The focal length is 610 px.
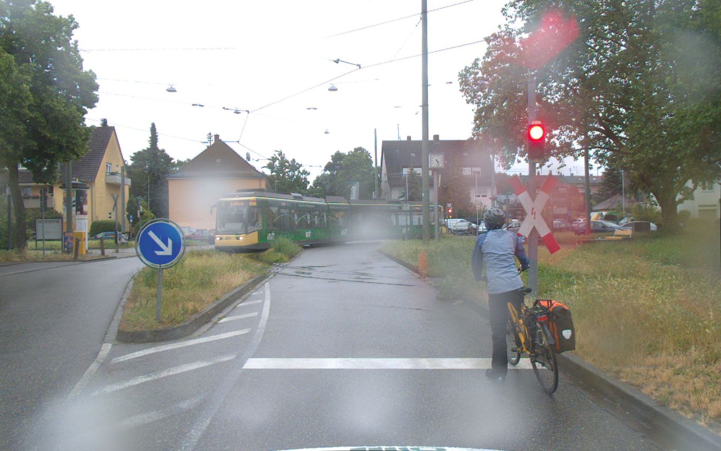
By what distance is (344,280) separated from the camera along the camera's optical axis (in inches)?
638

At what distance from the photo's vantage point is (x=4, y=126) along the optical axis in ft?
82.1

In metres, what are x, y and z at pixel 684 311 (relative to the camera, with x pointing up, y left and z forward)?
(-0.91, -3.41, 6.49)

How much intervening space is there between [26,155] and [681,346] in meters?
31.3

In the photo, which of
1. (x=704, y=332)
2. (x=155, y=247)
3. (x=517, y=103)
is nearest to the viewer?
(x=704, y=332)

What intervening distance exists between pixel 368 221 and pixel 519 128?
17.2 metres

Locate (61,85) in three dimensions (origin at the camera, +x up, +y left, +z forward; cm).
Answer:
(622, 1465, 2909)

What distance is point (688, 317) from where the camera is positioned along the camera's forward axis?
6.99 metres

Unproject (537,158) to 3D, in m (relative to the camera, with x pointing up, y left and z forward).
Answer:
(4.24, -12.00, 42.51)

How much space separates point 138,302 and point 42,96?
2195 centimetres

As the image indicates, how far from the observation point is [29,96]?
2310cm

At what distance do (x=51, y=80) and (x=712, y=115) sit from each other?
96.6ft

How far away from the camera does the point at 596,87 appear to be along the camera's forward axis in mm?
31316

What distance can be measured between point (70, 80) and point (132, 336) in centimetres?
2508

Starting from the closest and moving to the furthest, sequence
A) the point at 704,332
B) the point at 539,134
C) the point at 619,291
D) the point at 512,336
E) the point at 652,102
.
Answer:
the point at 512,336 < the point at 704,332 < the point at 619,291 < the point at 652,102 < the point at 539,134

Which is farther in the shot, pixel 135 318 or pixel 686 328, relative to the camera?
pixel 135 318

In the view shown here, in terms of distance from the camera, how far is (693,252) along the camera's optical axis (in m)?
18.4

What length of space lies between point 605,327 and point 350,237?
129 ft

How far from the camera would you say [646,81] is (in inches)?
1201

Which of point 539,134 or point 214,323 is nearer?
point 214,323

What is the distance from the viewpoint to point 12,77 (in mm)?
22477

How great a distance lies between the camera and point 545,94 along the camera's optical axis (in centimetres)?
3264

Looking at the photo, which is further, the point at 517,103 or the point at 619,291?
the point at 517,103
